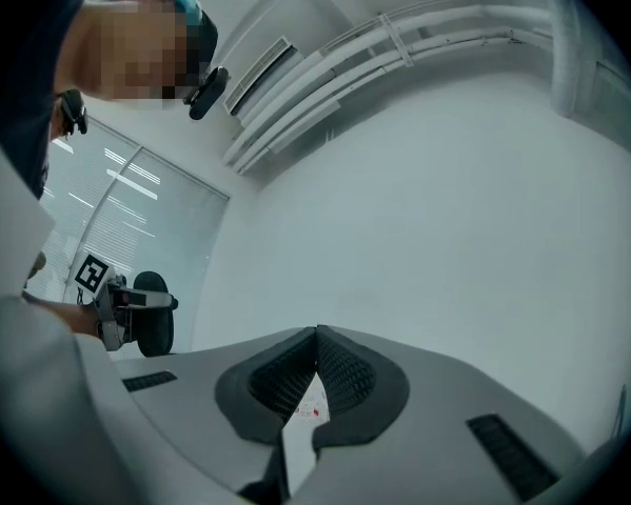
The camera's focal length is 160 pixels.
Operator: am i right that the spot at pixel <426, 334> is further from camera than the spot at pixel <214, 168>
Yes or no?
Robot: No.
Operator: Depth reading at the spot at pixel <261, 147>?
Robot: Approximately 142.8 centimetres.
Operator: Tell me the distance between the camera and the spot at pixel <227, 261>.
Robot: Approximately 146.3 centimetres.
